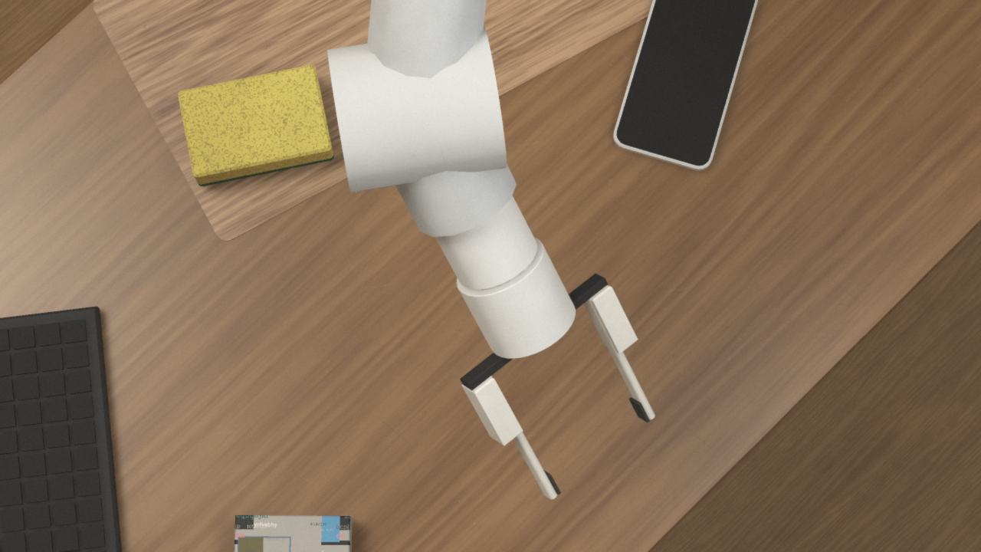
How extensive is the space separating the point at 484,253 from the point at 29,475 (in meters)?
0.460

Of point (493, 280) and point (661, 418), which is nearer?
point (493, 280)

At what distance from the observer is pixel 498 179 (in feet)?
4.106

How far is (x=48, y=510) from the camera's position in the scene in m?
1.539

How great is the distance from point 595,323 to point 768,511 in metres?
0.910

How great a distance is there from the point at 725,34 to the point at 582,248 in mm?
199

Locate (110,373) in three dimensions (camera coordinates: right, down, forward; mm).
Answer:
(-282, 73, 1576)

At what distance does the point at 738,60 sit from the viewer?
1.615 meters

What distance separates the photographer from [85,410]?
5.095 feet

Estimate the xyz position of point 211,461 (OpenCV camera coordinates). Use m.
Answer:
(-0.206, 0.137, 1.563)

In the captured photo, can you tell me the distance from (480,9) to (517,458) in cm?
45.7

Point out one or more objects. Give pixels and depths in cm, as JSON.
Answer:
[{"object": "sponge", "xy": [255, 125], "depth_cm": 157.8}]

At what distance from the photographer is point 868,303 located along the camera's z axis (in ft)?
5.215

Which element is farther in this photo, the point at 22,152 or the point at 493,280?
the point at 22,152

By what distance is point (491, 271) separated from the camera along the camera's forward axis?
127.5 centimetres

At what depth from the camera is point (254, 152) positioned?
1574 mm

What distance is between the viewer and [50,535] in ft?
5.038
